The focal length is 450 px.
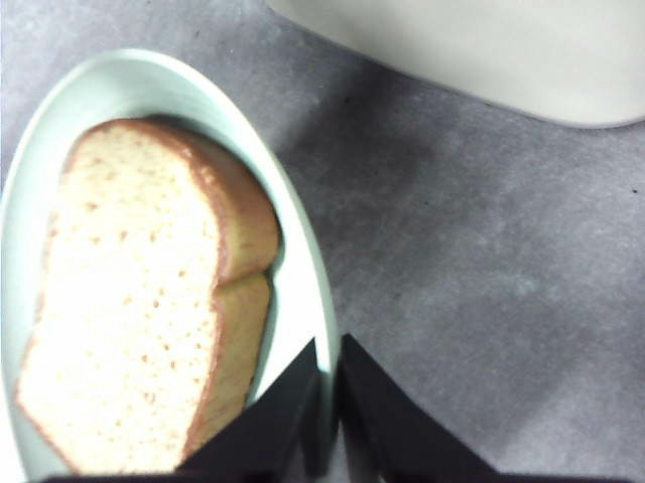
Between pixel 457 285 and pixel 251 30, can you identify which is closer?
pixel 457 285

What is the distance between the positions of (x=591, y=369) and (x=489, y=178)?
0.096 m

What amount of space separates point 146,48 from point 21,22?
7.98 inches

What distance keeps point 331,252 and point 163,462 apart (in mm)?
131

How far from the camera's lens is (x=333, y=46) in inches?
11.12

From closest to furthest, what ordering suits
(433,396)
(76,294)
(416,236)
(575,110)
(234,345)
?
(234,345) < (76,294) < (575,110) < (433,396) < (416,236)

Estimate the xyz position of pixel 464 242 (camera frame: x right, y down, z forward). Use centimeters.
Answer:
(6.5, 0.1, 22.0)

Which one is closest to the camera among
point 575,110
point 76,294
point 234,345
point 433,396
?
point 234,345

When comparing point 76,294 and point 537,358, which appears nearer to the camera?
point 76,294

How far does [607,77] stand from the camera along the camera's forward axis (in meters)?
0.169

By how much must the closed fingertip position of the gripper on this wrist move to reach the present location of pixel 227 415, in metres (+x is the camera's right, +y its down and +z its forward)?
(-0.034, 0.027, 0.024)

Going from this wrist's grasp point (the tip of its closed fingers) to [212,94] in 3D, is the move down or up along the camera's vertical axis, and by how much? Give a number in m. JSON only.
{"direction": "up", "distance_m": 0.067}

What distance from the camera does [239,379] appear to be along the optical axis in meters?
0.147

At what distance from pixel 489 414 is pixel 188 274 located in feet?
0.469

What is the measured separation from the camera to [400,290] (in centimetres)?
22.6

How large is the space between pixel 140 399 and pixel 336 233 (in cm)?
13.1

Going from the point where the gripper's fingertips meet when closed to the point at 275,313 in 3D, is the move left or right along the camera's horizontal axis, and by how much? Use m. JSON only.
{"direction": "left", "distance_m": 0.018}

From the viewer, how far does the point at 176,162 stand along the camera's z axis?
0.474ft

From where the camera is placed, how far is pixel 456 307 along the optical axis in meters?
0.214

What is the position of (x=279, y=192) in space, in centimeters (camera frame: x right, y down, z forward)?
(-1.2, -1.2, 11.0)

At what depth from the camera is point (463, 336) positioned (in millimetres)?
210

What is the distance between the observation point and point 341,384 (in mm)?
105

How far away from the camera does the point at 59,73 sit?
40.3 centimetres

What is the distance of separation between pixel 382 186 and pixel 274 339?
0.127m

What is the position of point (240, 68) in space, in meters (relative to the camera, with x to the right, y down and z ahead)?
(-0.062, -0.118, 0.313)

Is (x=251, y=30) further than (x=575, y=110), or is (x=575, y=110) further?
(x=251, y=30)

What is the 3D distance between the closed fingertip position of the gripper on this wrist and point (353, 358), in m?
0.019
